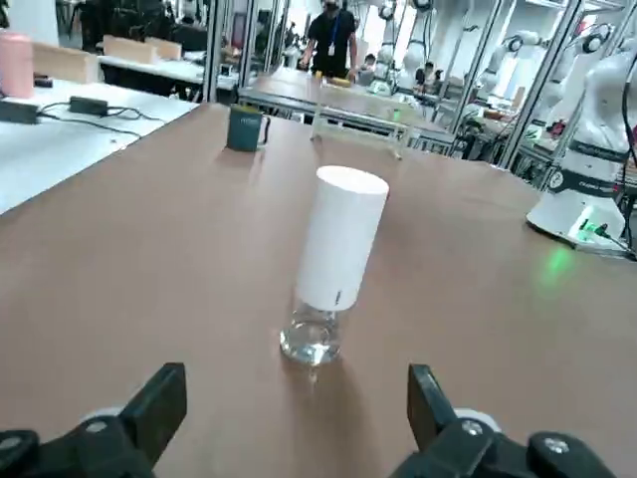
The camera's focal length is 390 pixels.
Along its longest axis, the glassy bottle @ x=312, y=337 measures 7.3in.
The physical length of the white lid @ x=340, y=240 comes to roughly 4.9in.
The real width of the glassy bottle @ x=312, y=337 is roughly 2.2in.
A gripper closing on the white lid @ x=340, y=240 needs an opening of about 2.1in.
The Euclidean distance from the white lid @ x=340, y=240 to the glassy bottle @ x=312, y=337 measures 4.0in.
